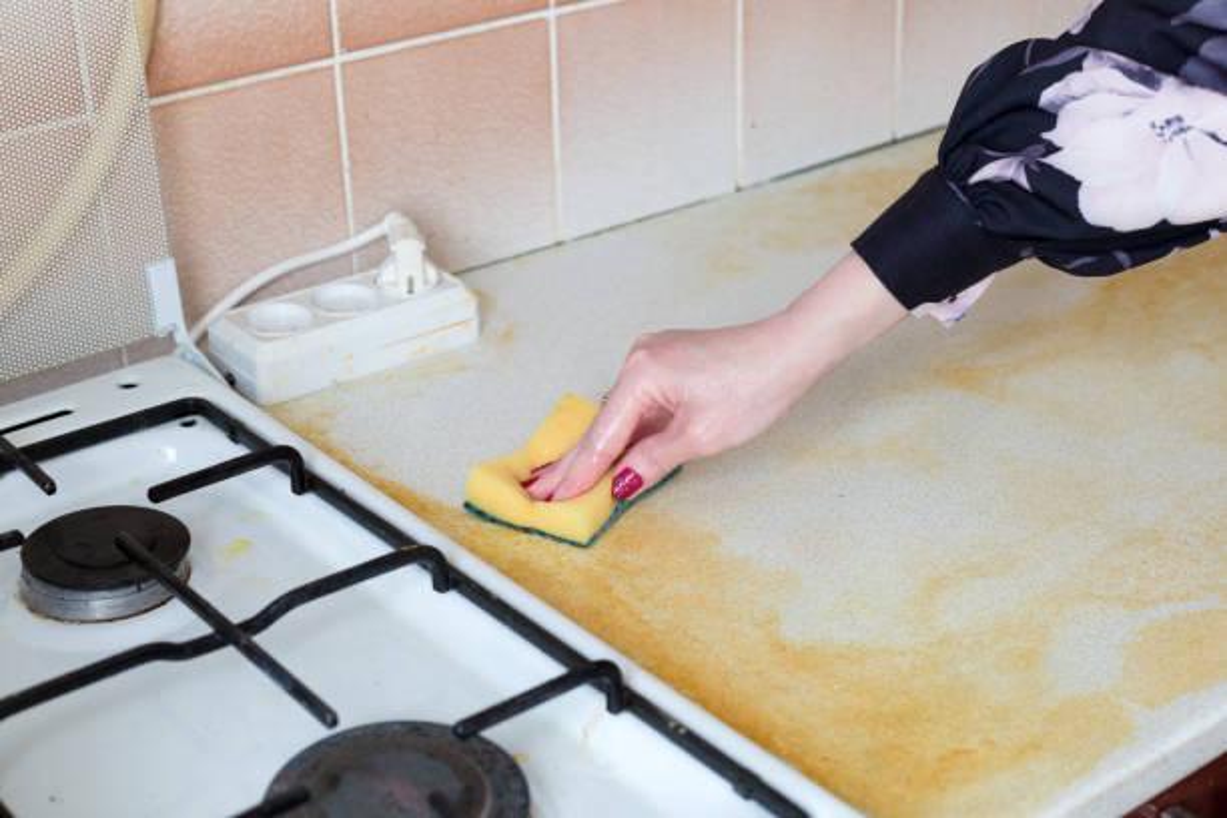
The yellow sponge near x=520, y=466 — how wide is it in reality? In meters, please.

0.06 meters

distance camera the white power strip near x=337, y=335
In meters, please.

1.50 meters

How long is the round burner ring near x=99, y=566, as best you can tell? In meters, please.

0.08 meters

